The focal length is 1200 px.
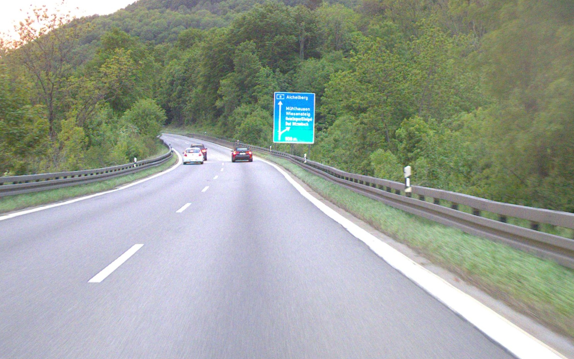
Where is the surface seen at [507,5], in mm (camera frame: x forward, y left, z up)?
(38863, -7116, 5574)

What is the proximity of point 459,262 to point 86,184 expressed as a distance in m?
31.2

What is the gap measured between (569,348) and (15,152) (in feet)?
129

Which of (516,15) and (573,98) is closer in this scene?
(573,98)

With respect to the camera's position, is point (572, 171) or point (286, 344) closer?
point (286, 344)

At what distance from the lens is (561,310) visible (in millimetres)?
11080

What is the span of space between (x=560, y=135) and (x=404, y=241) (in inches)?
560

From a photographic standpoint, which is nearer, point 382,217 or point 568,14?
point 382,217

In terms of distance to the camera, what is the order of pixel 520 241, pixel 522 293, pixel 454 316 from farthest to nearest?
pixel 520 241 > pixel 522 293 > pixel 454 316

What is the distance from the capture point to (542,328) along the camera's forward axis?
1076cm

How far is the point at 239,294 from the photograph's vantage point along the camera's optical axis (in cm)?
1301

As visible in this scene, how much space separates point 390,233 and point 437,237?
13.8 ft

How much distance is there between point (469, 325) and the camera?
35.7 ft

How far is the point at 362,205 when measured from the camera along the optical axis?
32.1 metres

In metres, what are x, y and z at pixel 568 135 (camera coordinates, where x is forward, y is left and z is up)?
(33.55, -7.83, 1.21)

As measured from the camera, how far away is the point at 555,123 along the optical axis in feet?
104

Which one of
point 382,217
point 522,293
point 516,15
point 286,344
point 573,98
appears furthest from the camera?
point 516,15

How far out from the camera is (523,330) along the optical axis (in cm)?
1055

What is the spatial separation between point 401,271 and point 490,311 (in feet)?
13.3

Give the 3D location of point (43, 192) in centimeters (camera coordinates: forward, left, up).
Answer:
(3773, 765, -40)

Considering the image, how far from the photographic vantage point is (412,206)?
25.8 metres

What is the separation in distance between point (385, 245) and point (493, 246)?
476 cm

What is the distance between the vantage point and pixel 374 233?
22.8 metres
